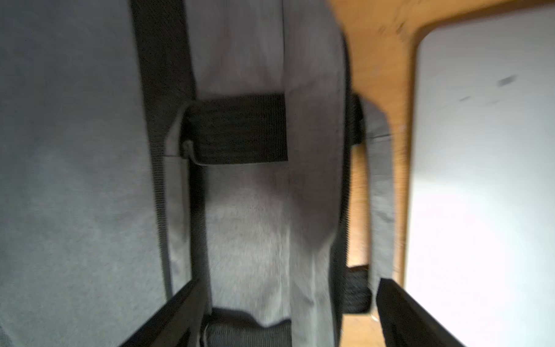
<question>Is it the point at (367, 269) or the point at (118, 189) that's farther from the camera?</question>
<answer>point at (367, 269)</answer>
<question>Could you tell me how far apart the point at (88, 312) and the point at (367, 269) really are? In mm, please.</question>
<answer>205</answer>
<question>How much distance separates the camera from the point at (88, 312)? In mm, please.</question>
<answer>148</answer>
